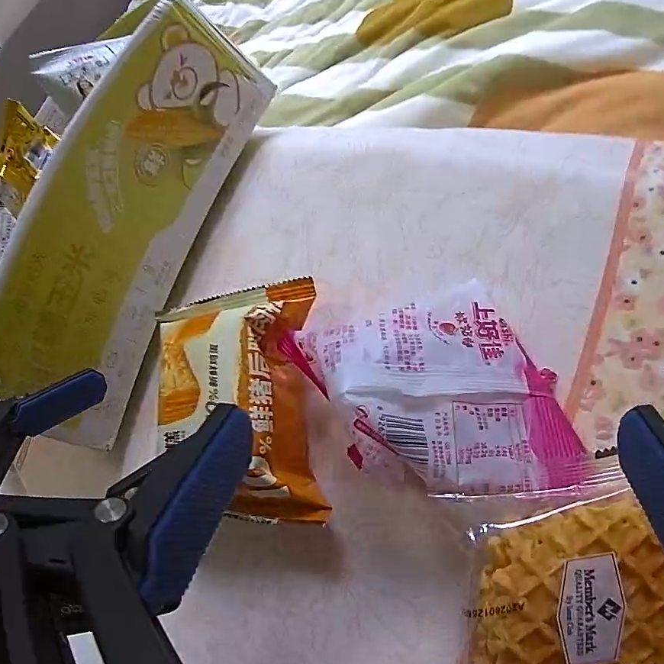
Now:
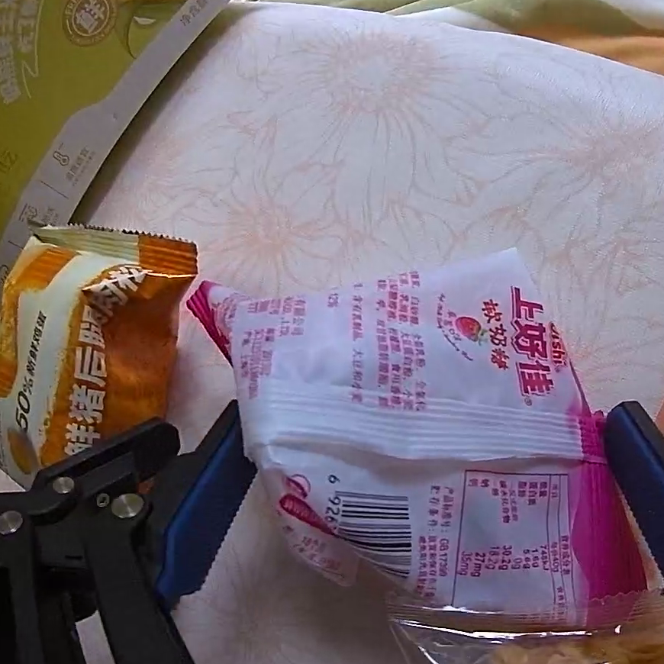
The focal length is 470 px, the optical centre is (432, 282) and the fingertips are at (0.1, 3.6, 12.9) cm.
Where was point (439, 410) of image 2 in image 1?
[434, 371]
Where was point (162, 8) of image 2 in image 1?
[204, 149]
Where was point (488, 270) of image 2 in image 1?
[457, 294]
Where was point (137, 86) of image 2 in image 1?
[196, 209]
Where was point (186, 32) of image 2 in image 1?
[224, 164]
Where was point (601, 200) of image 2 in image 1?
[524, 235]
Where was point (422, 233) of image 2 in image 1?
[415, 279]
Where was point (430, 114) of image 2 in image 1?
[409, 201]
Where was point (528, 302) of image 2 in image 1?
[484, 309]
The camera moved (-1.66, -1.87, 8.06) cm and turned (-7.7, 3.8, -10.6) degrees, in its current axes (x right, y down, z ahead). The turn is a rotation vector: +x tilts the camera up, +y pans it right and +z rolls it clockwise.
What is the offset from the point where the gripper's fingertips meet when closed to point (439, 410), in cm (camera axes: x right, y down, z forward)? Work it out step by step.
Match in image 1: (434, 371)
Lens distortion: small
Corrected for the turn = (434, 371) rotated by (7.7, -3.8, 10.6) degrees = (393, 303)
Disparity in y = 303 - 410 = -107 px
Pixels from centre = 303 - 282 = 21 px
Depth = (focal length * move down - pixels from centre * move ahead) / disparity = (470 * (-1.87) - 21 * 8.06) / (-107) = (-878.9 - 169.26) / (-107) = -1048.16 / (-107) = 9.8 cm
Right of the camera = (x - centre x) * depth / focal length = (439 - 432) * 9.8 / 470 = 0.1 cm
Down from the camera = (y - centre y) * depth / focal length = (410 - 282) * 9.8 / 470 = 2.7 cm
Offset = (right, down, depth) - fingertips = (0.1, 2.7, 9.8) - (0.1, 3.6, 12.9) = (0.0, -0.9, -3.1) cm
If I closed now, would that point be between the fingertips? maybe
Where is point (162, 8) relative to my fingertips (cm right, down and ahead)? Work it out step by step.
Match in image 1: (204, 149)
Lens distortion: too large to triangulate
Depth: about 17.1 cm
Right of the camera: about -13.1 cm
Down from the camera: about -13.3 cm
Offset = (right, down, depth) - fingertips = (-13.1, -13.3, 17.1) - (0.1, 3.6, 12.9) = (-13.2, -16.9, 4.2) cm
If I closed now, would that point be between the fingertips? no
